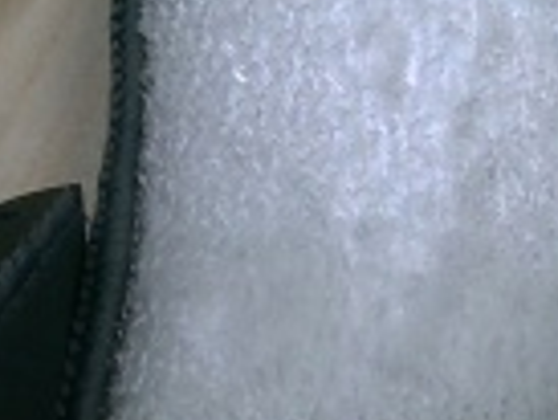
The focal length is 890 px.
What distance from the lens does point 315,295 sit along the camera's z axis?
0.303 ft

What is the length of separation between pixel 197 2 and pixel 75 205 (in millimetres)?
31

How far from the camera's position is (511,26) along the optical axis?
0.109 metres

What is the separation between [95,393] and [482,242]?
43 millimetres

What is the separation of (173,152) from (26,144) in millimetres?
31

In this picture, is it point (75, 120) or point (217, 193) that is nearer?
point (217, 193)

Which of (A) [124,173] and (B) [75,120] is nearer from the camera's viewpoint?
(A) [124,173]

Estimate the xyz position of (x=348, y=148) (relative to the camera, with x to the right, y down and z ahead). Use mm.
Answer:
(8, -7, 99)

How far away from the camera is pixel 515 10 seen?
0.111 meters

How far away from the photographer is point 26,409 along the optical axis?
0.250 feet

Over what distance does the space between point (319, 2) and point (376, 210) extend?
28 millimetres

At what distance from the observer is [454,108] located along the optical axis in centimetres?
10.2

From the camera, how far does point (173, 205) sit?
3.74 inches

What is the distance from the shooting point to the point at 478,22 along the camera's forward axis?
0.358 feet

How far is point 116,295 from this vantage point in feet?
0.296

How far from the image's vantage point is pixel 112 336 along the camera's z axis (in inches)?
3.49

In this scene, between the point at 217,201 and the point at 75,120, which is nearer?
the point at 217,201

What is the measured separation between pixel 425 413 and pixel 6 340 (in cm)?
4.2

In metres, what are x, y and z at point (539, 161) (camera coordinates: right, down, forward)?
(0.030, -0.006, 0.100)

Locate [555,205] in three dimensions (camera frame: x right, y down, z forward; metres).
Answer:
(0.031, 0.000, 0.098)
